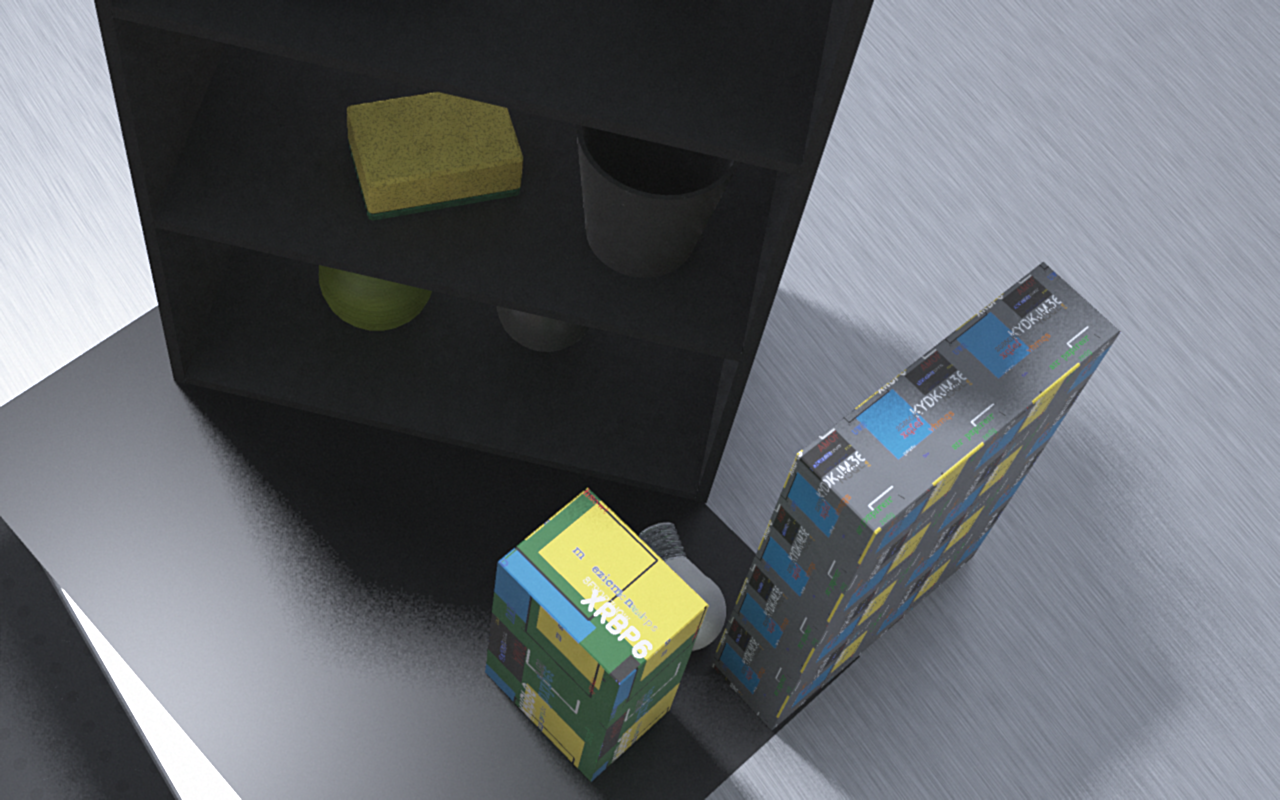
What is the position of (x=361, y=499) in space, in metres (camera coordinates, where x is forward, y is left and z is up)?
(1.158, 0.177, -0.063)

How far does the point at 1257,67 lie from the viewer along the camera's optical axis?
1.433m

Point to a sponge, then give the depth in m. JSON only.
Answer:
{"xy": [432, 153], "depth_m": 1.027}

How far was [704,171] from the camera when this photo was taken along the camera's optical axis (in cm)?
103.4

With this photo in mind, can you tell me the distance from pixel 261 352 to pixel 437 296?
0.124 metres

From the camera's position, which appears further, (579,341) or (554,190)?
(579,341)

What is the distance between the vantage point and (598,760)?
1.052 metres

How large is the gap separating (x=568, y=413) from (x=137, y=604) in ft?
0.977

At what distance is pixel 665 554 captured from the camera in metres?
1.125

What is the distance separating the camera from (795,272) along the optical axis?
128.4cm

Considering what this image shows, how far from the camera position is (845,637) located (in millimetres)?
1047

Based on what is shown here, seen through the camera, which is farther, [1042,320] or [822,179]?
[822,179]

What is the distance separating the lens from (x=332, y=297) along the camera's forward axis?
3.841 ft

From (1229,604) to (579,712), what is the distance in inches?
18.00

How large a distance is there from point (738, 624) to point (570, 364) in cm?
24.3

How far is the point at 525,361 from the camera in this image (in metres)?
1.213

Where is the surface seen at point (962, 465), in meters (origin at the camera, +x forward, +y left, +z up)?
(0.901, -0.160, -0.032)

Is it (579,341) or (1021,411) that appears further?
(579,341)
